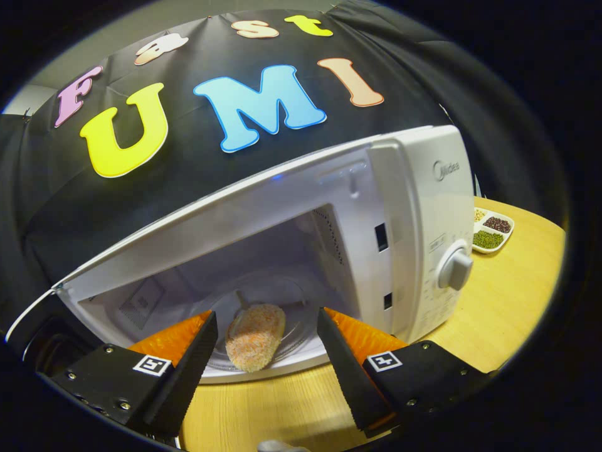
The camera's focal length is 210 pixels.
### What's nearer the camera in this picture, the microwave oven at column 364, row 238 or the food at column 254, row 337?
the microwave oven

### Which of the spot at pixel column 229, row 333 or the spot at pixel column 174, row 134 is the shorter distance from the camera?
the spot at pixel column 229, row 333

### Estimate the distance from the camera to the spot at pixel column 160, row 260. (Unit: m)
0.104 meters

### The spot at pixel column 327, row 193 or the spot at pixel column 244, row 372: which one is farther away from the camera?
the spot at pixel column 244, row 372

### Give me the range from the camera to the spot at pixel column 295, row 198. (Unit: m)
0.114 meters

